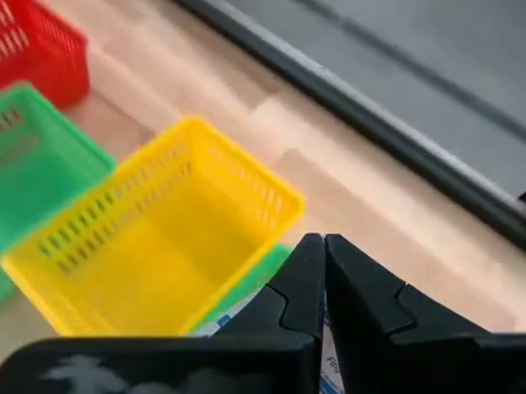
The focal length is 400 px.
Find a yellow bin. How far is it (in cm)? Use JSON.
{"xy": [137, 258], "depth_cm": 29.1}
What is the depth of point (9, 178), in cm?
31.3
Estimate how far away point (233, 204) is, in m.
0.317
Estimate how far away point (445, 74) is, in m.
1.711
